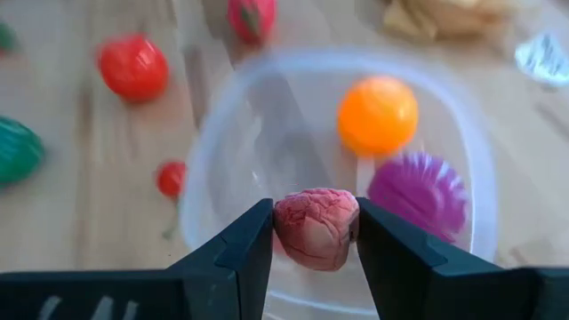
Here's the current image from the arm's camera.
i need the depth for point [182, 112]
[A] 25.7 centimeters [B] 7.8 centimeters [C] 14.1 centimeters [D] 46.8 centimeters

[A] 25.7 centimeters

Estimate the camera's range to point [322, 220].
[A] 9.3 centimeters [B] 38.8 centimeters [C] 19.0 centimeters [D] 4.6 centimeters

[A] 9.3 centimeters

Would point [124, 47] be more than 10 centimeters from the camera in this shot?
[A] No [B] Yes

[B] Yes

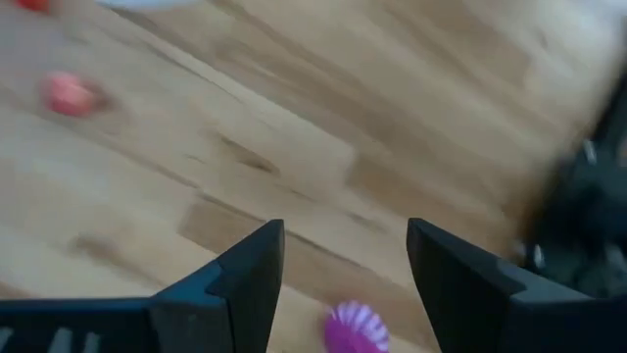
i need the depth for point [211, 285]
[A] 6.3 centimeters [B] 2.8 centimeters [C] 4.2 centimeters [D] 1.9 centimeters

[A] 6.3 centimeters

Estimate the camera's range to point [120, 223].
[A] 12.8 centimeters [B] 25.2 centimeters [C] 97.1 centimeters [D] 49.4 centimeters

[B] 25.2 centimeters

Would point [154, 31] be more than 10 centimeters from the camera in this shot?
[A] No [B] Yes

[B] Yes

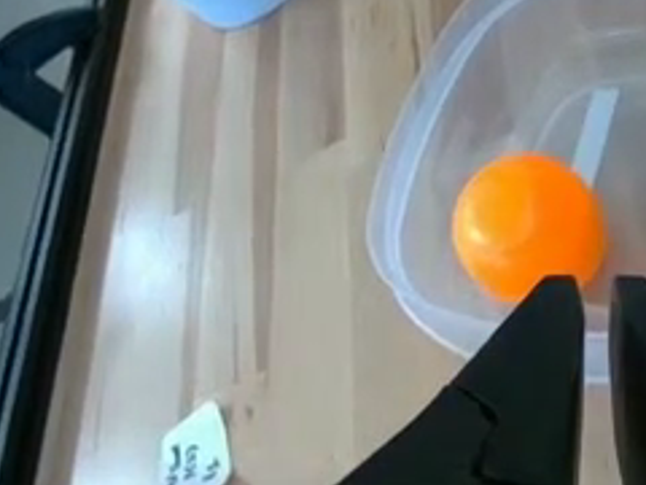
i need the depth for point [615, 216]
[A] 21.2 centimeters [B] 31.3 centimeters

[B] 31.3 centimeters

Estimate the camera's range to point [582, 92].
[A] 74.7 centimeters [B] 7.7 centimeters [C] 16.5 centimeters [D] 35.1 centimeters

[D] 35.1 centimeters

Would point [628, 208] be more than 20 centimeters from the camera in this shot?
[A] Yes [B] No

[A] Yes

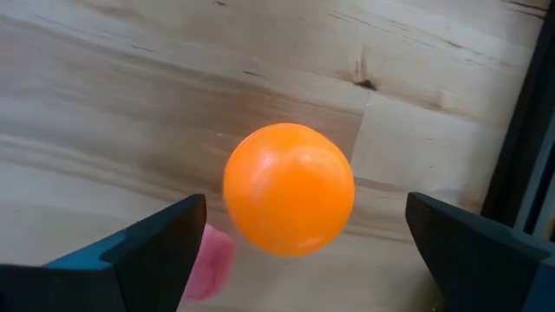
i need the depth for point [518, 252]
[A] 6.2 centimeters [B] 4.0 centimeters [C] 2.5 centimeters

[A] 6.2 centimeters

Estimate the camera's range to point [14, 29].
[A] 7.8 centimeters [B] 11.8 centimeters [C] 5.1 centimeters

[B] 11.8 centimeters

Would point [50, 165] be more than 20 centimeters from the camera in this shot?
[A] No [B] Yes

[A] No

